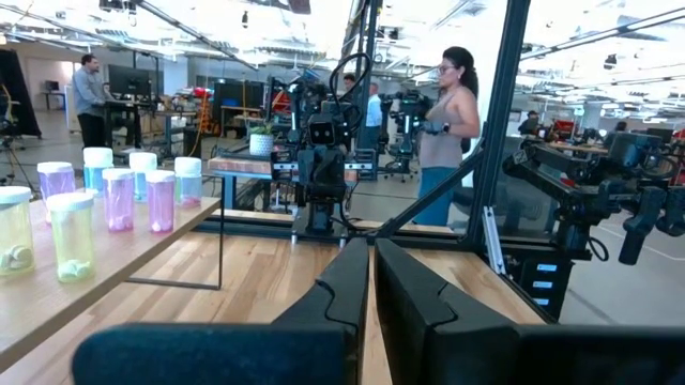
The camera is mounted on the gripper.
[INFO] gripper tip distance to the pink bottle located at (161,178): 30.2 cm
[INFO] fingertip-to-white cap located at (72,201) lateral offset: left by 20.0 cm
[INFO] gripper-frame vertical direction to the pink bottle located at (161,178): down
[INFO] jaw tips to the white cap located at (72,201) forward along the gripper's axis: 12.5 cm
